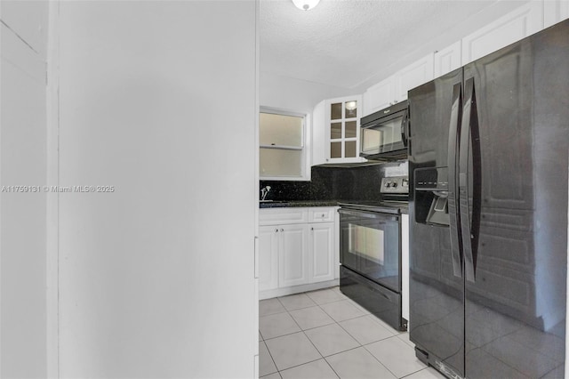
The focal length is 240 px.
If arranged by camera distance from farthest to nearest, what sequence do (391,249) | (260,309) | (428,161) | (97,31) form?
1. (260,309)
2. (391,249)
3. (428,161)
4. (97,31)

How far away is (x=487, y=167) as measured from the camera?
3.76 feet

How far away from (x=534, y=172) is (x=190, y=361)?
1469 mm

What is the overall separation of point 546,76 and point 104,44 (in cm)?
157

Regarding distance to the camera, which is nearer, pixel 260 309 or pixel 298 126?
pixel 260 309

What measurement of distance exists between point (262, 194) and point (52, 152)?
96.8 inches

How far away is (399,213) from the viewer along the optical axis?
186 centimetres

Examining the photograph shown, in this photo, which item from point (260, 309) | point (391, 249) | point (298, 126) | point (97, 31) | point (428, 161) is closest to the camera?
point (97, 31)

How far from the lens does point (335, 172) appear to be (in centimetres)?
343

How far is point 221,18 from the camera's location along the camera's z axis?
711 millimetres

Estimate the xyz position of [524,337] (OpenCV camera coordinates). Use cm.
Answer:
(105, 64, 104)

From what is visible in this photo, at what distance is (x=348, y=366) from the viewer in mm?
1504

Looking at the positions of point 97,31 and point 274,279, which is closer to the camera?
point 97,31

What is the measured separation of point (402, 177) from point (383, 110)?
75 cm

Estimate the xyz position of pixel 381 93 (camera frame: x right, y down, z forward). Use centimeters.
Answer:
(96, -95, 238)

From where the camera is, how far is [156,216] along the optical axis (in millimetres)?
652

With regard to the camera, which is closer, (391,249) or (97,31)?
(97,31)

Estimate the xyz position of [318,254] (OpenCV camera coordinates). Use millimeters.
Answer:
(381, 728, 2676)

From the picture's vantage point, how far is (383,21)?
6.79 feet

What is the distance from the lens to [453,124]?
4.20ft

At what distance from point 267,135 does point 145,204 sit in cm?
266

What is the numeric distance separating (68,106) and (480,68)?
1.66 m

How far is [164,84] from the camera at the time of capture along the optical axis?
657 millimetres
